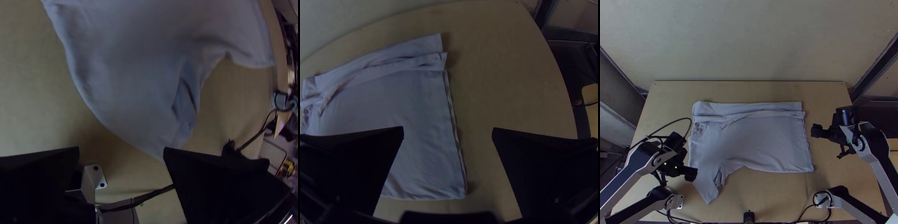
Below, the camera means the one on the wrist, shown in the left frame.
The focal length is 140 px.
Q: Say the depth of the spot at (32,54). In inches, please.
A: around 5.2 in
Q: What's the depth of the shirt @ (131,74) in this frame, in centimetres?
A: around 18.8 cm
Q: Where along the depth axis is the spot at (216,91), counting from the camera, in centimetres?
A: around 25.2 cm
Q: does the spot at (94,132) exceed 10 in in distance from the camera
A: no
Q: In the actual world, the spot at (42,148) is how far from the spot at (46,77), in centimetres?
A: around 10.8 cm
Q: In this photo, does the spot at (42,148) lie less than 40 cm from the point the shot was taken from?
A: yes
